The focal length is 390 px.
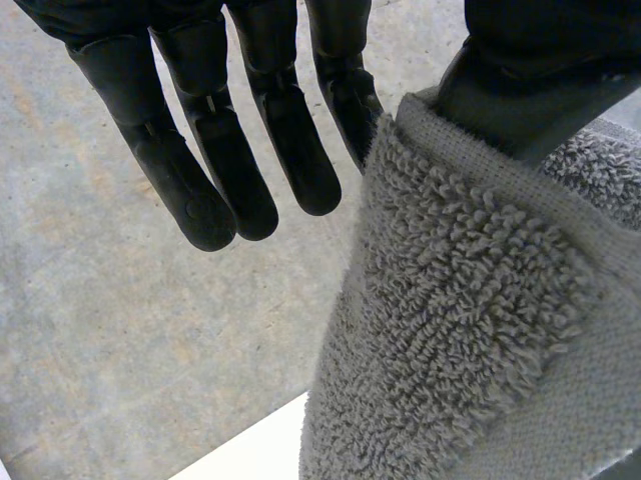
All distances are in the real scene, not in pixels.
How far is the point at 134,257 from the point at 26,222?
0.505ft

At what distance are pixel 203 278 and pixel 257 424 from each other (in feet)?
0.78

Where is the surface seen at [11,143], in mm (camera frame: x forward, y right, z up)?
(567, -451, 146)

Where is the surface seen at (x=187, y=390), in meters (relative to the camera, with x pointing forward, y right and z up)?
(0.585, -0.200, -0.221)

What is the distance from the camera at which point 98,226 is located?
1.911 ft

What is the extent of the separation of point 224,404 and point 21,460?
0.880 ft

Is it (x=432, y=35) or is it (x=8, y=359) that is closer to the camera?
(x=8, y=359)

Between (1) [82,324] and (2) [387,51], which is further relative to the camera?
(2) [387,51]

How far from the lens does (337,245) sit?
2.216 ft

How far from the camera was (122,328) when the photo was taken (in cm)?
57.4

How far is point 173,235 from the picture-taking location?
0.61m

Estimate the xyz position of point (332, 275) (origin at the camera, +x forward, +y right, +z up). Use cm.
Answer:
(66.6, 1.8, -5.4)

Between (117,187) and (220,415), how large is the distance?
38.1 cm

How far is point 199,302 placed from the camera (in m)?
0.61

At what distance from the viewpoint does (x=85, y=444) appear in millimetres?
543

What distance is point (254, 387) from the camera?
611mm

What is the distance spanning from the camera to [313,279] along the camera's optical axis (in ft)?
2.16

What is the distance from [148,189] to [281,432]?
1.370ft

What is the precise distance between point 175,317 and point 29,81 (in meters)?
0.42

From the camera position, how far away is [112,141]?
1.978ft
